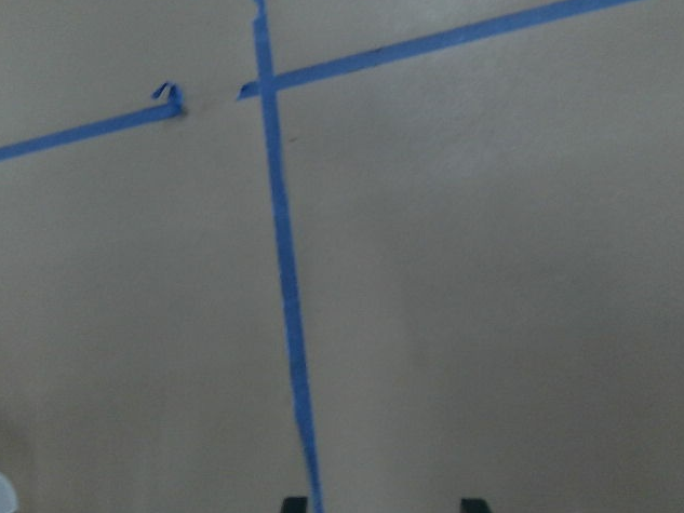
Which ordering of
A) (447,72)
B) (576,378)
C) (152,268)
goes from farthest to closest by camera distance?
(152,268) → (447,72) → (576,378)

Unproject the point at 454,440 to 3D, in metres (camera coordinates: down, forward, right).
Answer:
(0.091, 0.248, 0.056)

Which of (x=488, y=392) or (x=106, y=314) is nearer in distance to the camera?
(x=488, y=392)

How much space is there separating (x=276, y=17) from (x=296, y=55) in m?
0.030

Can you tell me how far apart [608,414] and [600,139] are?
0.441ft

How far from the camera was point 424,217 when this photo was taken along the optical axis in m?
0.267

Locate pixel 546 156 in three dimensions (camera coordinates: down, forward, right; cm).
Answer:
(-5.2, 25.7, 10.5)

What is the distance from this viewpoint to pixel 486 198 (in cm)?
26.1

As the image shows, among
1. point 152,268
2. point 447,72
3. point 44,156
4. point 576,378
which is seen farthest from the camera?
point 44,156

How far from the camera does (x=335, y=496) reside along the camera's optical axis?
257mm

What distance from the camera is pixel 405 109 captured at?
10.96 inches

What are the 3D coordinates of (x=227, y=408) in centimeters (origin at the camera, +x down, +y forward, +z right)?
(8.4, 27.6, -6.3)

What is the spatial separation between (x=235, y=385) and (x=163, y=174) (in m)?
0.135

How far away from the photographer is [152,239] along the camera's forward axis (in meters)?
0.302

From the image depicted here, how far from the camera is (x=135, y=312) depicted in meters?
0.298

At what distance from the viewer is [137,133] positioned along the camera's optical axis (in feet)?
1.038

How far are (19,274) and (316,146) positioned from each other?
21.0 cm

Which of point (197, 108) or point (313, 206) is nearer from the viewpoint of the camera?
point (313, 206)

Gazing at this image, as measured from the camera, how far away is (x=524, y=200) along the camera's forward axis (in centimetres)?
25.7

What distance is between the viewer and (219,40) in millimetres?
313

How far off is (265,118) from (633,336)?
228mm

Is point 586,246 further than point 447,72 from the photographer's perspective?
No

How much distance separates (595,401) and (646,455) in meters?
0.031
